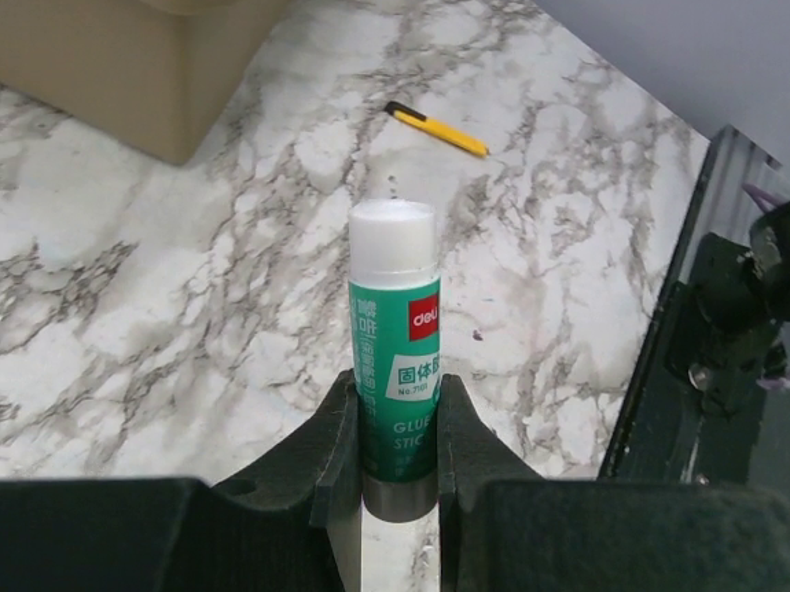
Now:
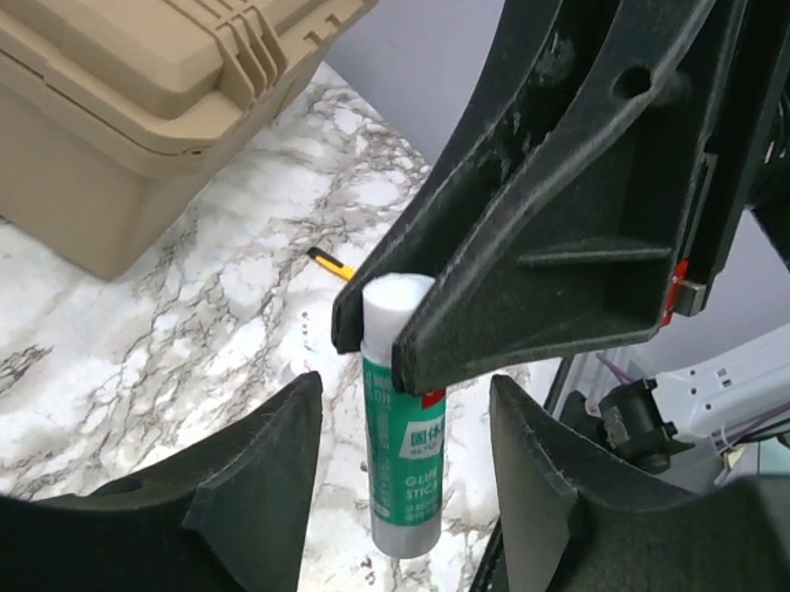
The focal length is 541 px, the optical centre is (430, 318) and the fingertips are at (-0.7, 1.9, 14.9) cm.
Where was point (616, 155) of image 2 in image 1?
out of view
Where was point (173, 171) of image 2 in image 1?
[207, 1]
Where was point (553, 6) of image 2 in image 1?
out of view
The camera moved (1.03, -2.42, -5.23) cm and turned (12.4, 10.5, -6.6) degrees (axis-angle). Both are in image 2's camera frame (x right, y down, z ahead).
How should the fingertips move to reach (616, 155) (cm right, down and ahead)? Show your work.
In image 1: out of view, so can't triangulate
Depth ≈ 13.3 cm
Right of the camera = (x - centre x) × depth / focal length = (616 - 430) × 13.3 / 541 = 4.6 cm
Down from the camera = (y - centre y) × depth / focal length = (155 - 318) × 13.3 / 541 = -4.0 cm
From the fingertips = (right, down, depth) - fingertips = (4.6, -4.0, 13.3) - (-0.7, 1.9, 14.9) = (5.3, -5.9, -1.6) cm
Would the fingertips close on that exact spot? no
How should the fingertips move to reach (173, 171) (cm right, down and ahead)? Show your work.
In image 1: (207, 1)
Lens distortion: small
With the camera's turn undone = (207, 1) rotated by (-12.4, -10.5, 6.6) degrees = (144, 95)
Shift in y = 95 - 171 = -76 px
Pixels from centre = 95 - 318 = -223 px
Depth = (focal length × move down - pixels from centre × move ahead) / shift = (541 × (-2.42) - (-223) × (-5.23)) / (-76) = (-1309.22 - 1166.29) / (-76) = -2475.51 / (-76) = 32.6 cm
Right of the camera ≈ -15.7 cm
Down from the camera ≈ -9.0 cm
From the fingertips = (right, down, depth) - fingertips = (-15.7, -9.0, 32.6) - (-0.7, 1.9, 14.9) = (-15.0, -10.9, 17.7) cm
Would the fingertips close on that exact spot? no
